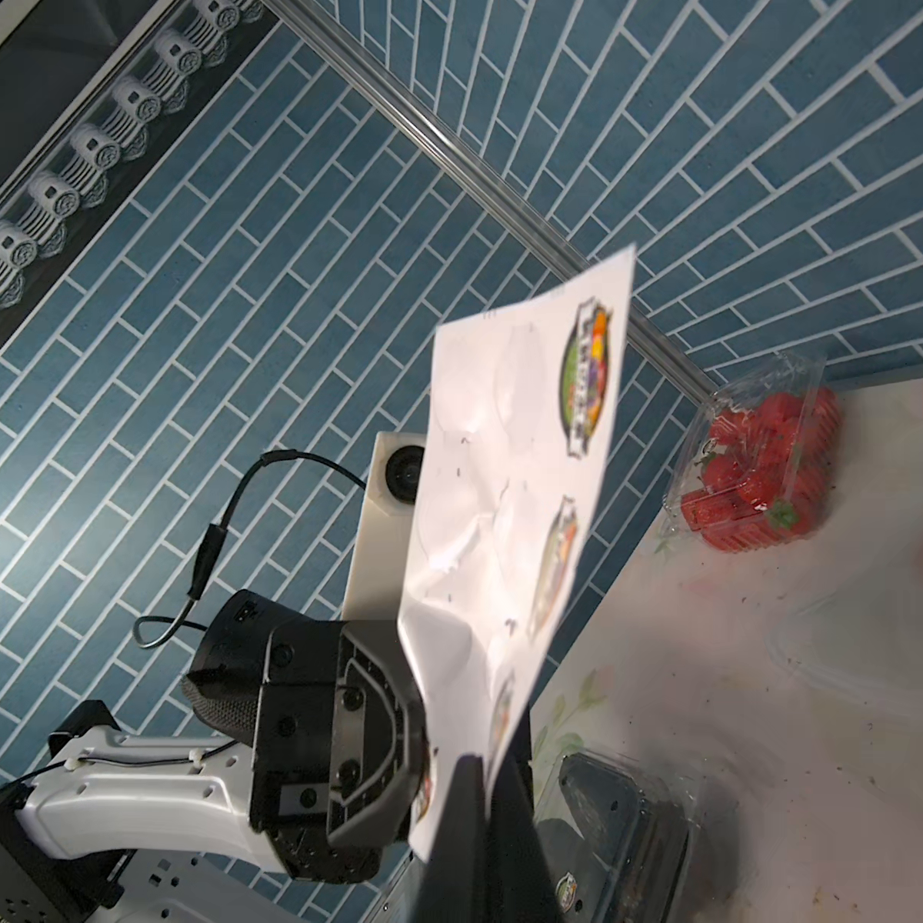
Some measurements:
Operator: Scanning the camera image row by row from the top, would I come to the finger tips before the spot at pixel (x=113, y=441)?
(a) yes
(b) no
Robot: b
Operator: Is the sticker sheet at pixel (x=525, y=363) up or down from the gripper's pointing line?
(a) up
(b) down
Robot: a
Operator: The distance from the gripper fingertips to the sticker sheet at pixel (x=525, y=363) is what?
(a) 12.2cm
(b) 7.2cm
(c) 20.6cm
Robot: b
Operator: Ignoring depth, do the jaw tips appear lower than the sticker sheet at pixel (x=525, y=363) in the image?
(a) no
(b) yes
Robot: b
